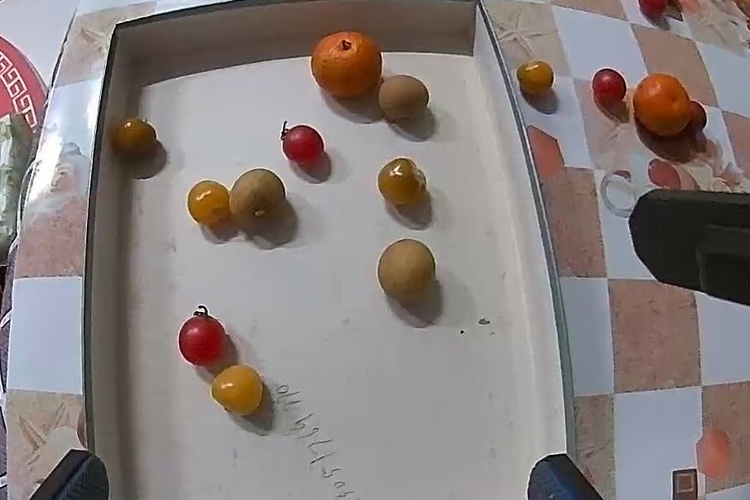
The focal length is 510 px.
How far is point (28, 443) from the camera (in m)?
0.234
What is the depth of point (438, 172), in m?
0.246
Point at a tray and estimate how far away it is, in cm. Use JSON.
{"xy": [514, 135], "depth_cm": 22.4}
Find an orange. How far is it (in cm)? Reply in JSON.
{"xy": [345, 64], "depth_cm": 22.9}
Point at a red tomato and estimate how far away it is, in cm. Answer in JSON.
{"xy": [202, 341], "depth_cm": 21.6}
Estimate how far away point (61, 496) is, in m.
0.085
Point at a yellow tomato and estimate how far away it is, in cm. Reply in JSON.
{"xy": [237, 387], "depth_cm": 21.1}
